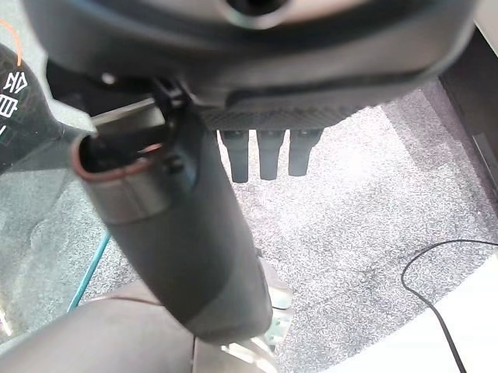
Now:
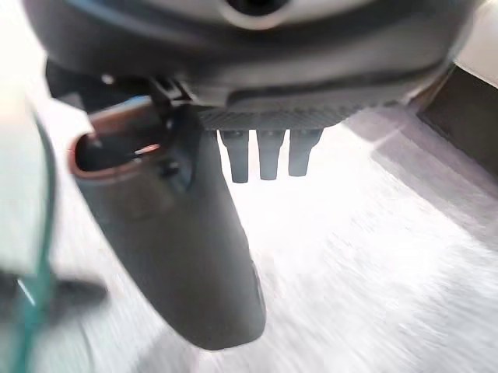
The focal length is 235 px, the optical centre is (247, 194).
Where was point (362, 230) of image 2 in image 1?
[338, 147]
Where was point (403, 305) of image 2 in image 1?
[350, 201]
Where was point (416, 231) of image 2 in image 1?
[380, 152]
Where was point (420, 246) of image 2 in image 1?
[378, 163]
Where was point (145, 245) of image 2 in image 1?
on the gripper
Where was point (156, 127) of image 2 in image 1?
on the gripper
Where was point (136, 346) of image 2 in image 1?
hidden
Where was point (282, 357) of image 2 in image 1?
[263, 223]
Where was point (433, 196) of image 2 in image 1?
[407, 124]
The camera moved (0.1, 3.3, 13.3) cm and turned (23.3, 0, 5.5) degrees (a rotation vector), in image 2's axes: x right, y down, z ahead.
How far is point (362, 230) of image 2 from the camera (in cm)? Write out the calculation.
Same point in image 1: (338, 147)
Lens distortion: small
Corrected for the turn = (338, 147) rotated by (-23.3, 0, -5.5) degrees = (337, 235)
Parallax in x = 337 - 362 = -25 px
Pixels from centre = 337 - 247 = 90 px
Depth = (focal length * move right - pixels from centre * move ahead) / parallax = (235 * 0.1 - 90 * 13.3) / (-25) = (23.5 - 1197) / (-25) = -1173.5 / (-25) = 46.9 cm
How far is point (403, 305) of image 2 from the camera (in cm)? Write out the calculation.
Same point in image 1: (350, 201)
Lens distortion: small
Corrected for the turn = (350, 201) rotated by (-23.3, 0, -5.5) degrees = (365, 292)
Parallax in x = 365 - 403 = -38 px
Pixels from centre = 365 - 247 = 118 px
Depth = (focal length * move right - pixels from centre * move ahead) / parallax = (235 * 0.1 - 118 * 13.3) / (-38) = (23.5 - 1569.4) / (-38) = -1545.9 / (-38) = 40.7 cm
